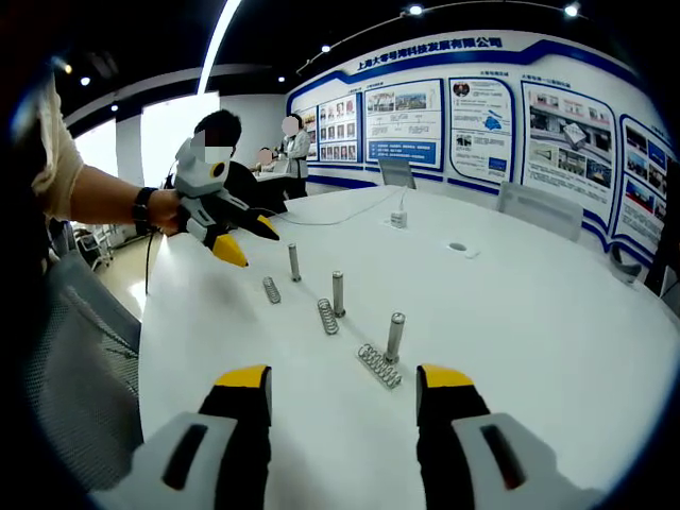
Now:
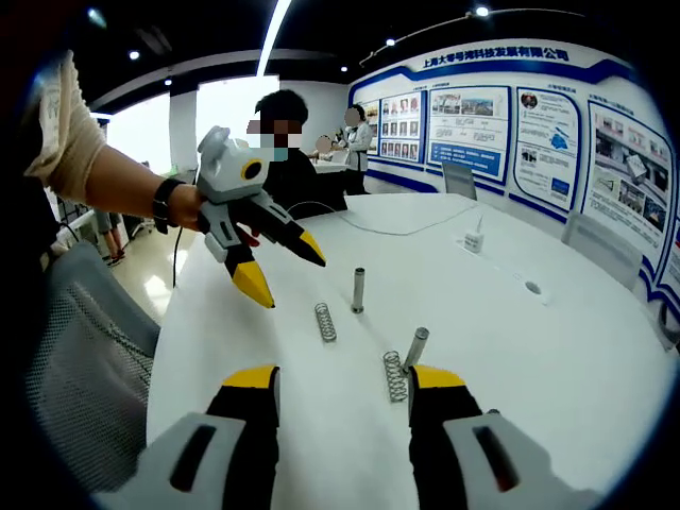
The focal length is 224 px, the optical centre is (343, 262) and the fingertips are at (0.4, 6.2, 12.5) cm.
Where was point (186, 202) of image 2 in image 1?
[165, 201]
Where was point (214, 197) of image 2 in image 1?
[191, 192]
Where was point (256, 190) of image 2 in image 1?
[219, 187]
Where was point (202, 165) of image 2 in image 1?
[178, 168]
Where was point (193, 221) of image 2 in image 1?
[172, 217]
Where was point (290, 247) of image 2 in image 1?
[250, 229]
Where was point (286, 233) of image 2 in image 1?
[246, 218]
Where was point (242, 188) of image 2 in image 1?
[211, 185]
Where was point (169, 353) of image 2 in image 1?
[153, 350]
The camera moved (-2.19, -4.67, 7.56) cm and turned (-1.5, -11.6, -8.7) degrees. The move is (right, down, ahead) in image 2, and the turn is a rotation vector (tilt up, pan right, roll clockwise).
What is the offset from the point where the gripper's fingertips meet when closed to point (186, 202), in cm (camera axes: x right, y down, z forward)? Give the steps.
In image 1: (165, 201)
Lens distortion: too large to triangulate
Depth: about 21.0 cm
Right of the camera: about -18.6 cm
Down from the camera: about -7.1 cm
Offset = (right, down, depth) - fingertips = (-18.6, -7.1, 21.0) - (0.4, 6.2, 12.5) = (-19.0, -13.3, 8.5) cm
Would closing now pinch that exact spot? no
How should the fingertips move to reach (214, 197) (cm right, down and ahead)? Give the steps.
In image 1: (191, 192)
Lens distortion: too large to triangulate
Depth: about 19.7 cm
Right of the camera: about -13.4 cm
Down from the camera: about -6.8 cm
Offset = (right, down, depth) - fingertips = (-13.4, -6.8, 19.7) - (0.4, 6.2, 12.5) = (-13.8, -13.0, 7.2) cm
Would closing now pinch that exact spot? no
